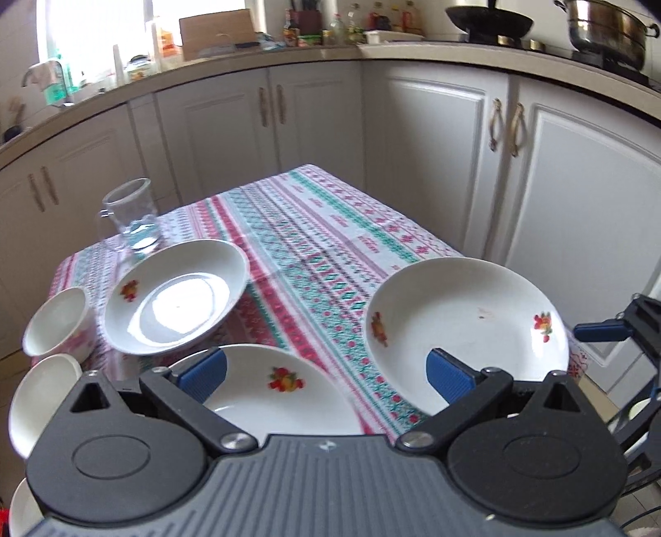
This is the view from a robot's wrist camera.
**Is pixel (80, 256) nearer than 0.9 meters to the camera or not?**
yes

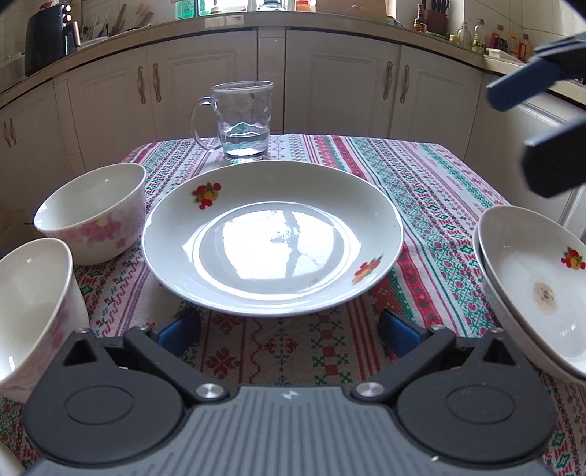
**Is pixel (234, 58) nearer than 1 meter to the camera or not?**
yes

